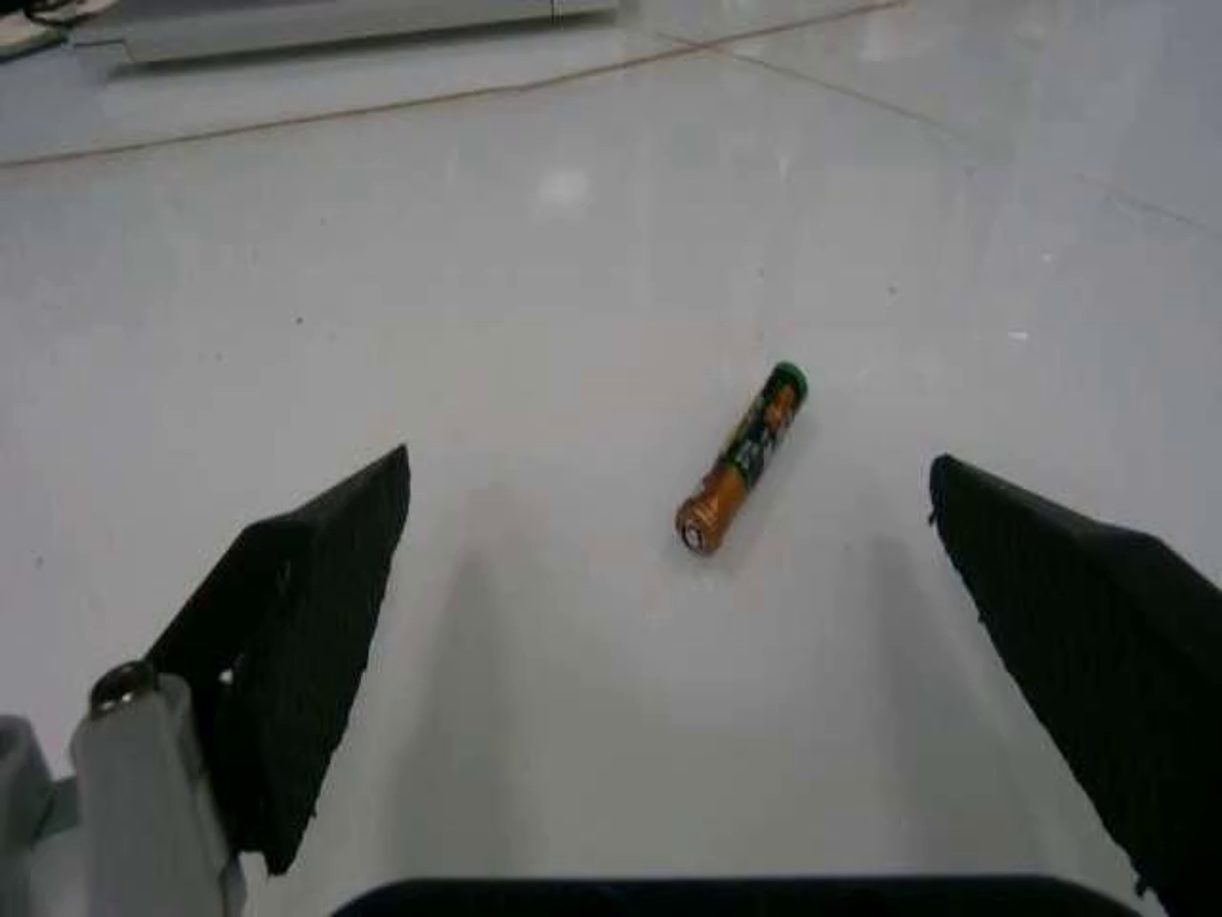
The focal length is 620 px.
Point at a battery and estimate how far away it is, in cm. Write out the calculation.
Pixel: (741, 457)
Opposite edges: (688, 546), (794, 365)
Size in pixels = sqrt((794 - 688)**2 + (546 - 365)**2) = 210 px
Actual size ~ 4.2 cm
Depth = focal length * actual size / size in pixels = 620 * 4.2 / 210 = 12.4 cm
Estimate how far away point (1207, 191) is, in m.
0.178
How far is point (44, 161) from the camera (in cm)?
28.0
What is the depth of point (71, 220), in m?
0.243
